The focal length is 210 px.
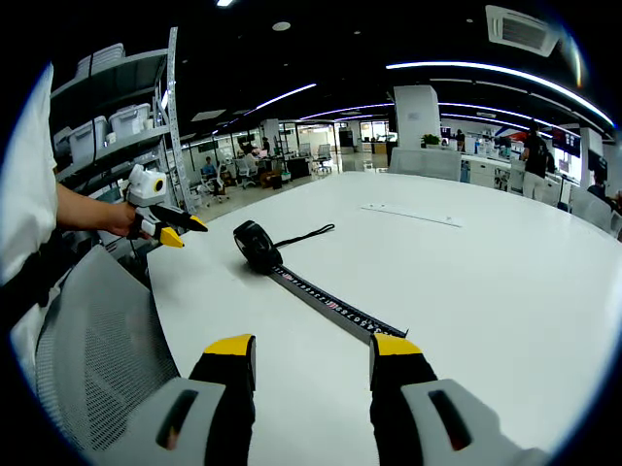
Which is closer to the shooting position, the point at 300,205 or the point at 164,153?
the point at 300,205

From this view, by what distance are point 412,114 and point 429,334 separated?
5432mm

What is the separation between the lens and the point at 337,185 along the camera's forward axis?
89.8 centimetres

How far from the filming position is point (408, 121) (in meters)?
4.046

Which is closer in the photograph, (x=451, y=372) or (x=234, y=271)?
(x=451, y=372)

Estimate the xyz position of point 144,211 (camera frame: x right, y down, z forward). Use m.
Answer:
(-0.328, -0.057, 0.292)

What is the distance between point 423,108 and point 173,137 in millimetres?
5234

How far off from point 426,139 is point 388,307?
12.150ft

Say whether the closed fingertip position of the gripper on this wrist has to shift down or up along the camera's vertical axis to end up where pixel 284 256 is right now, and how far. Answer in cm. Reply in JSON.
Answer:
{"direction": "up", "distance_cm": 3.0}

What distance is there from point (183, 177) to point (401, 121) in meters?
5.030

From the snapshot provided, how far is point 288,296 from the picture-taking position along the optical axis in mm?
296

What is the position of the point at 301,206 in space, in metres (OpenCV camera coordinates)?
(-0.044, -0.118, 0.689)

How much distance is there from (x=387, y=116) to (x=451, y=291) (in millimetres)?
6111

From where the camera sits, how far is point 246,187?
4.978m

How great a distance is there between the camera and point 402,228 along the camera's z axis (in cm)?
44.7

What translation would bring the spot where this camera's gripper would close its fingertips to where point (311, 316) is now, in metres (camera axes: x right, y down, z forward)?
(-0.008, 0.037, 0.129)

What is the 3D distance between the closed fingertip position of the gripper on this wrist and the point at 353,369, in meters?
0.094

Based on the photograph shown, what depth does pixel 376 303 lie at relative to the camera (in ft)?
0.849

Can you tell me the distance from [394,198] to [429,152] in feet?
1.901

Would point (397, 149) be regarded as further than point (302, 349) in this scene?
Yes

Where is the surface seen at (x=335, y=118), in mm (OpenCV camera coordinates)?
(612, -3555, 5204)

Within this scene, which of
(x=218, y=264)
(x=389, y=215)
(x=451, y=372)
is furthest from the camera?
(x=389, y=215)

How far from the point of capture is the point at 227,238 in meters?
0.528

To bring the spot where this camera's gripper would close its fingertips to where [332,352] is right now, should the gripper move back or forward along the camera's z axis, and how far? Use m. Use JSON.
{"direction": "forward", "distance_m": 0.075}

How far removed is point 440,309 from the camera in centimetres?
22.4

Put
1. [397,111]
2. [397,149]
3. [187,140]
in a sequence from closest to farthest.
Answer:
[397,149]
[397,111]
[187,140]

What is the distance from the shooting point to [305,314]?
26.0 cm
